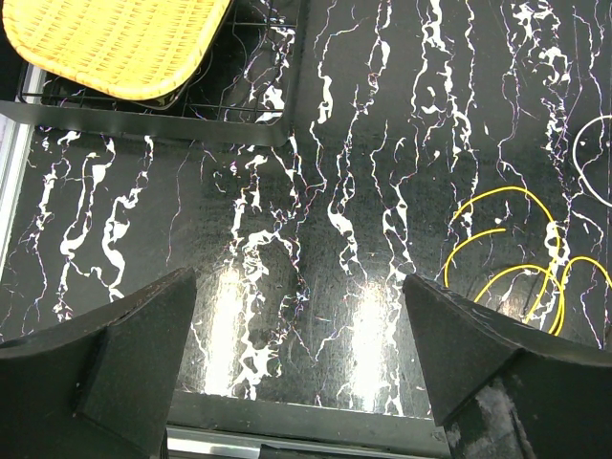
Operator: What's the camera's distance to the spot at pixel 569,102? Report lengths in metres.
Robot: It's roughly 0.389 m from the lens.
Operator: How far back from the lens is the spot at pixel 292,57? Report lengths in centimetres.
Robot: 36.0 cm.
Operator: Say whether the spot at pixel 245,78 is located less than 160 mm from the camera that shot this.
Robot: no
